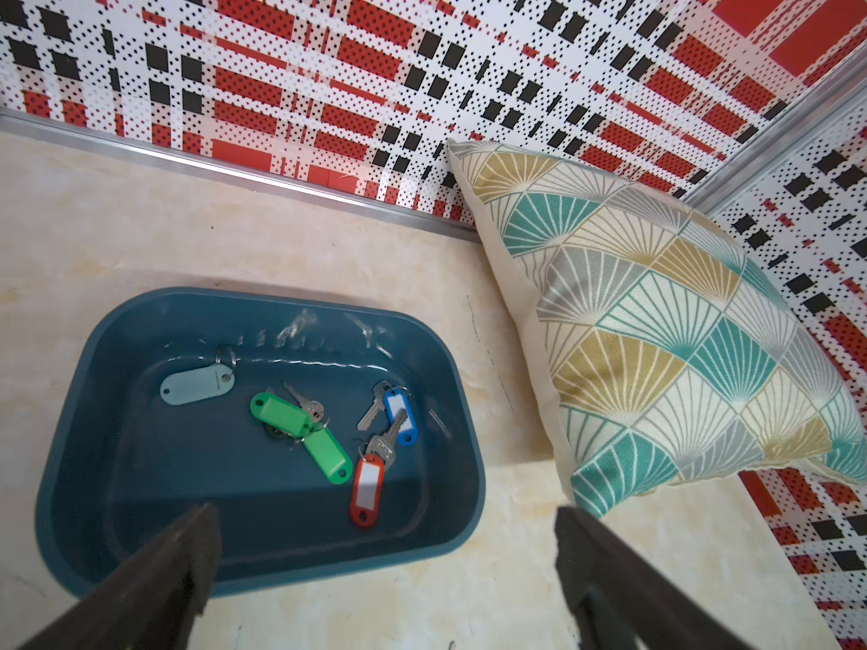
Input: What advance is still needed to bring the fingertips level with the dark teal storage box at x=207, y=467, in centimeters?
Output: ~11.7 cm
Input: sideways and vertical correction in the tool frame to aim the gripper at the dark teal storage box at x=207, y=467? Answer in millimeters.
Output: Left 119 mm / down 107 mm
